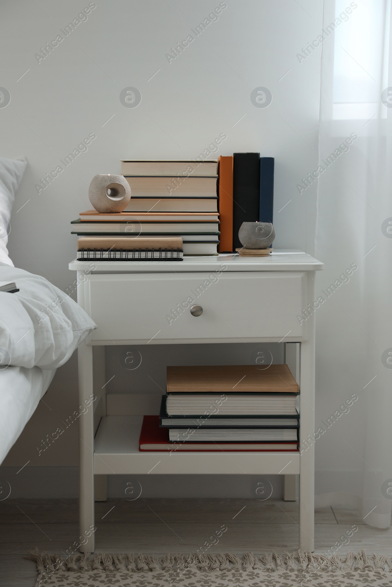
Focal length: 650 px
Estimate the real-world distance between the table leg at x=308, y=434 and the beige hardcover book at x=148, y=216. about 48.0 cm
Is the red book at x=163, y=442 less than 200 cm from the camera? yep
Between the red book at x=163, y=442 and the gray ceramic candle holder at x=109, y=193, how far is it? about 46.0 cm
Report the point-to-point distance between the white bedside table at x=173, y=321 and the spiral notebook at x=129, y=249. about 14.5 cm
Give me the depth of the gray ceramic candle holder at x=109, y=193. about 118.7 cm
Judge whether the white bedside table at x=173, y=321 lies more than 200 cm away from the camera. nope
